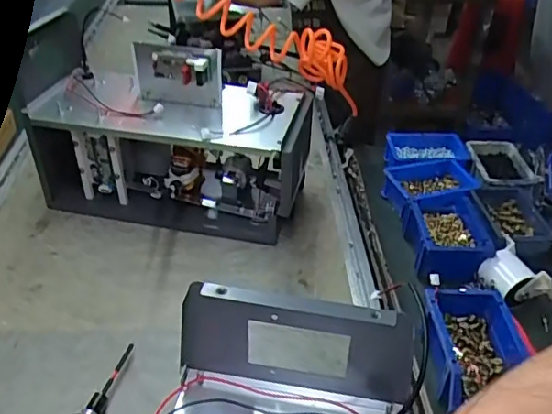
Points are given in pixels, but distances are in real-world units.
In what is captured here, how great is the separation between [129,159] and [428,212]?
0.541 m

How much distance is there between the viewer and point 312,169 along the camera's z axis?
3.738ft

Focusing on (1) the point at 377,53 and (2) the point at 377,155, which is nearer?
(2) the point at 377,155

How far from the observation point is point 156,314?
810mm

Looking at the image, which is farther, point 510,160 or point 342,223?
point 510,160

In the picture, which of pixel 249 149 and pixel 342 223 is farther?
pixel 342 223

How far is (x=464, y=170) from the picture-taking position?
104.8 cm

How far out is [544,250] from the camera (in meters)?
0.878

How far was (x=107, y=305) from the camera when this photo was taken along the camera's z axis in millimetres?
819

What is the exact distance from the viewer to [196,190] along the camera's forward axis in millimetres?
1008

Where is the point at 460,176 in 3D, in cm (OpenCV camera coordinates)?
(34.2, -5.7, 103.8)

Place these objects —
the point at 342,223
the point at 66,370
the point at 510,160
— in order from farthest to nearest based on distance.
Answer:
the point at 510,160
the point at 342,223
the point at 66,370

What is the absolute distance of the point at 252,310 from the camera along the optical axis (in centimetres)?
45.1

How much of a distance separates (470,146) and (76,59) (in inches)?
29.95

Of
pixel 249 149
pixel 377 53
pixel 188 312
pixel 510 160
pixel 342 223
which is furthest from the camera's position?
pixel 377 53

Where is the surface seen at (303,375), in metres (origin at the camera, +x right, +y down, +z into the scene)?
(0.024, 0.147, 0.490)

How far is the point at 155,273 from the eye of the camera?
87.7 cm

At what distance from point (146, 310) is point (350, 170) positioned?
513 millimetres

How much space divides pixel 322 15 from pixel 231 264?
2.635ft

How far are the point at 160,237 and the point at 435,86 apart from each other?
1.977 m

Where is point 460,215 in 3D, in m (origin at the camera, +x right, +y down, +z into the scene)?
(0.303, 0.014, 0.919)

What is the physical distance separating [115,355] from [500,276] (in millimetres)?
550

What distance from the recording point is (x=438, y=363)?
695mm
